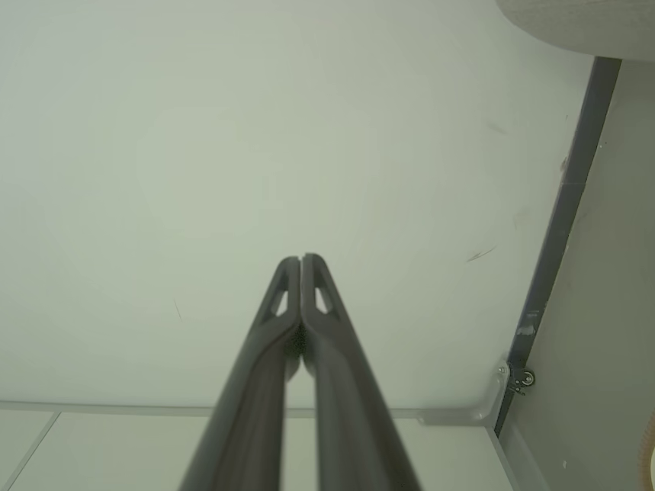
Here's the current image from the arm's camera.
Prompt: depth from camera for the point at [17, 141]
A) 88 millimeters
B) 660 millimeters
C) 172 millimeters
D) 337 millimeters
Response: B

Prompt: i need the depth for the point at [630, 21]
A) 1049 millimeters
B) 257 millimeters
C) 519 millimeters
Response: B

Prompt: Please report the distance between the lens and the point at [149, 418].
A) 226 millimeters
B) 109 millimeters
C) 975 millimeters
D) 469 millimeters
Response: C

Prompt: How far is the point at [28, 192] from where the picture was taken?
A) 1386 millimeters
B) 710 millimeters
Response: B

